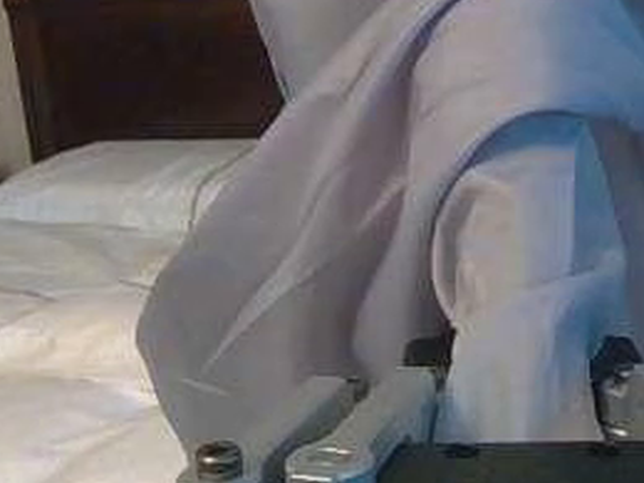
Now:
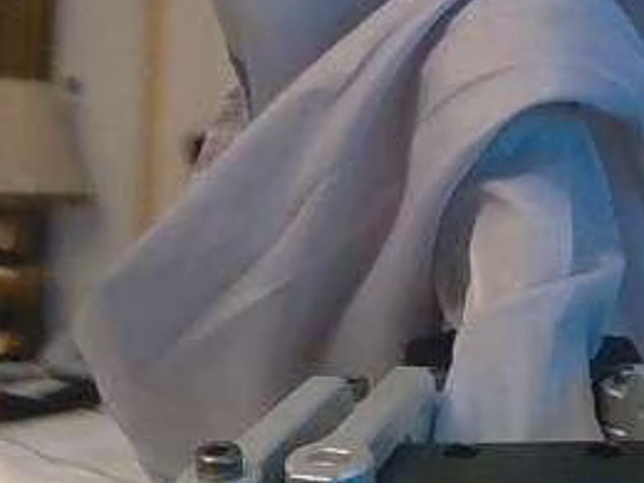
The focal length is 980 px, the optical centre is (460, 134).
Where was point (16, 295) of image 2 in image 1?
out of view
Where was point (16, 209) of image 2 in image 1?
out of view
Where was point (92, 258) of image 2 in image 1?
out of view
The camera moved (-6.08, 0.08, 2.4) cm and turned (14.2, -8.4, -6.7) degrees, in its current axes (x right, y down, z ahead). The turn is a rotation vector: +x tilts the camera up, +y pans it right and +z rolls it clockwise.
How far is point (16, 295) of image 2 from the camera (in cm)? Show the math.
In image 1: out of view, so can't triangulate
Depth: about 251.6 cm
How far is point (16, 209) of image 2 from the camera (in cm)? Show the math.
In image 1: out of view, so can't triangulate
Depth: about 254.5 cm
